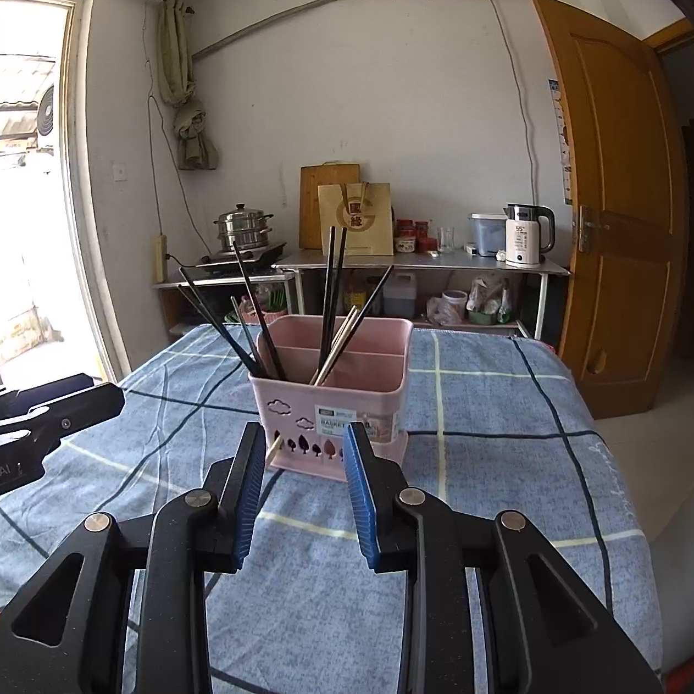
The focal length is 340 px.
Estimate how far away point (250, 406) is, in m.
0.461
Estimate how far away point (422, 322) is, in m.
1.526
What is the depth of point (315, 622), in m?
0.185
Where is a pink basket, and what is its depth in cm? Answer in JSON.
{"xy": [338, 402], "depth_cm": 28.6}
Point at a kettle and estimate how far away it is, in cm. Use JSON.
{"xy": [525, 248], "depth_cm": 99.4}
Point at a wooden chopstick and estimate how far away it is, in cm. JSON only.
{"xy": [268, 340], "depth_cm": 34.3}
